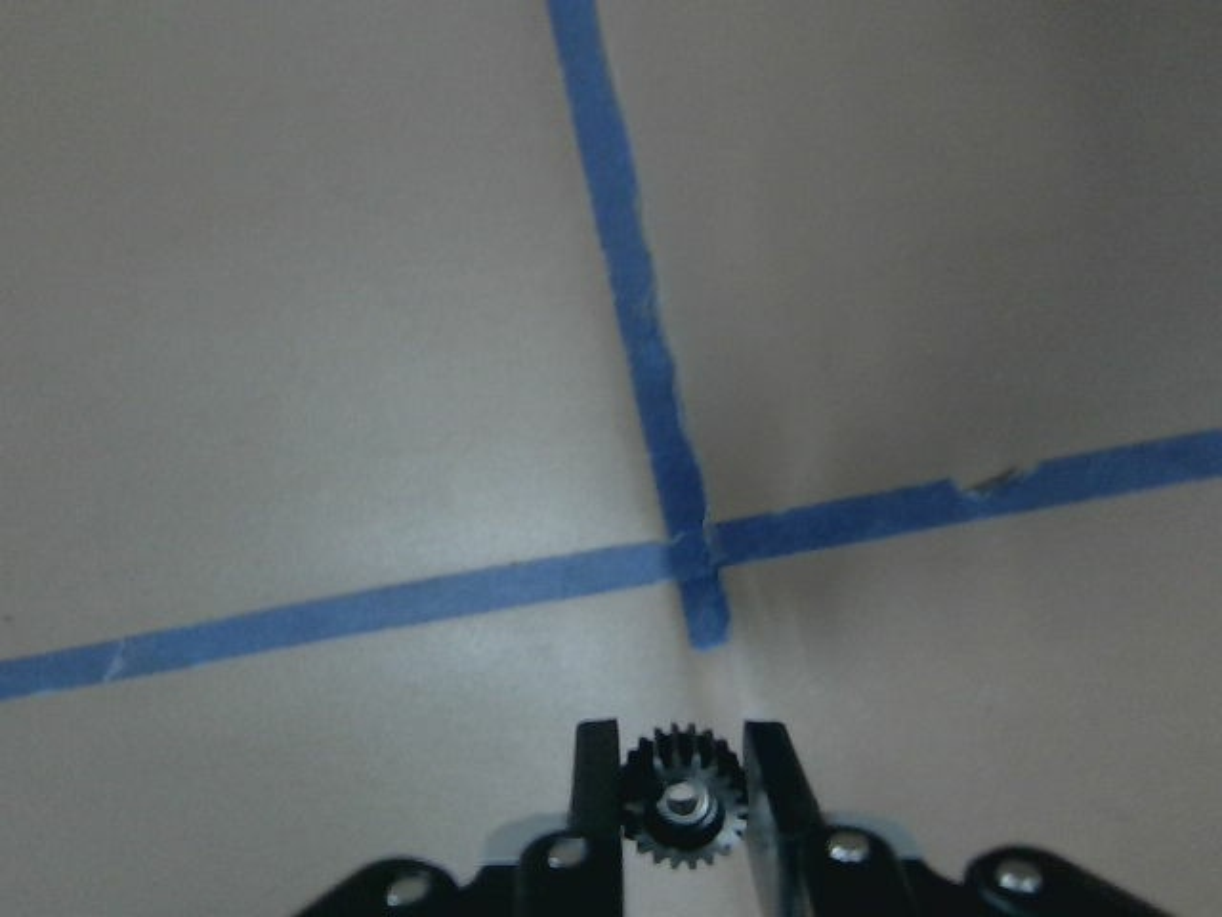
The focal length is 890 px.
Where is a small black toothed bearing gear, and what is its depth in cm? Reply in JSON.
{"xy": [680, 778], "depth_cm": 14.1}
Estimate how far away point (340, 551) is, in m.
0.198
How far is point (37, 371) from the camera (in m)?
0.198
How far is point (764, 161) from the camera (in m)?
0.173
